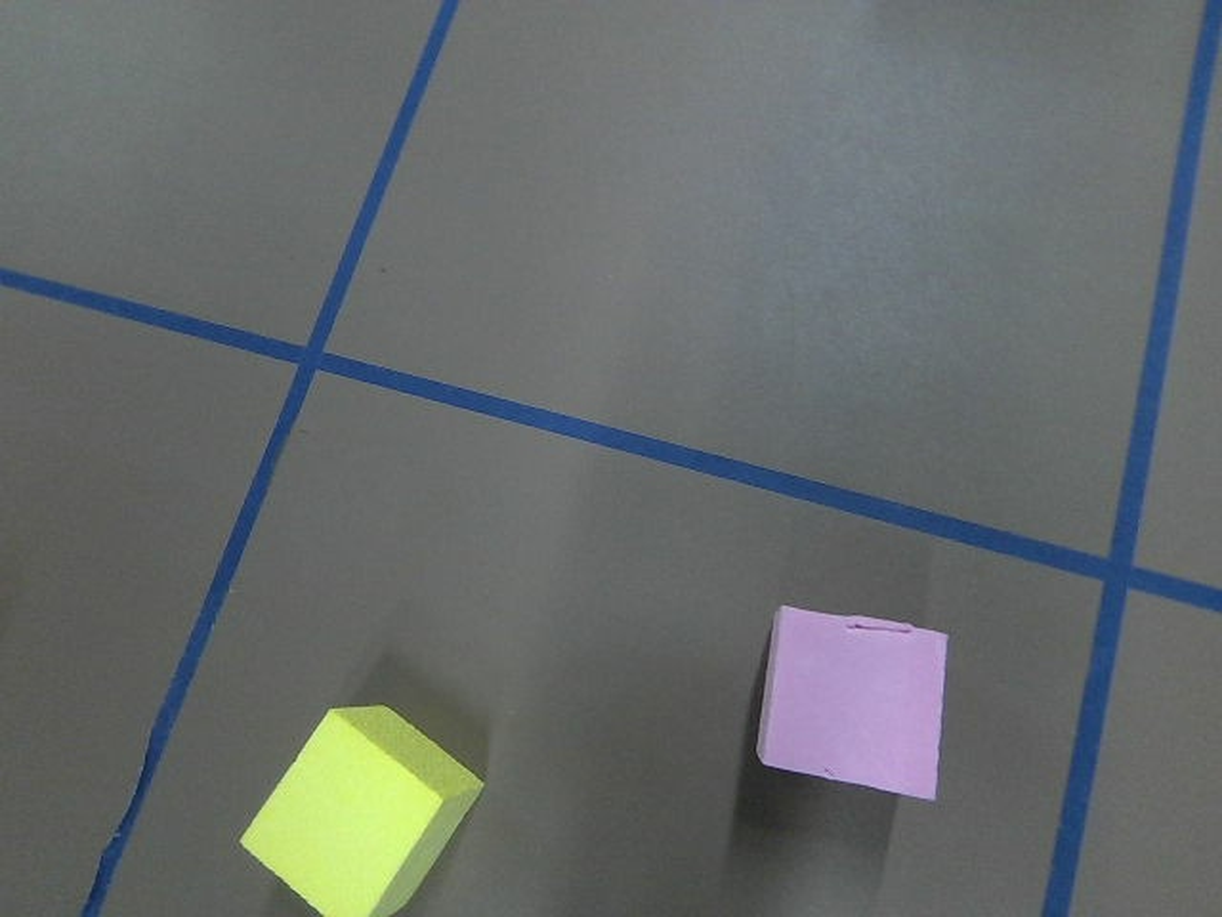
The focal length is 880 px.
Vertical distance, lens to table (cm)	41.3
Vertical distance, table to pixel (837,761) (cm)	6.2
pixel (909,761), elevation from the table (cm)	6.2
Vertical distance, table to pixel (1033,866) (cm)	0.0
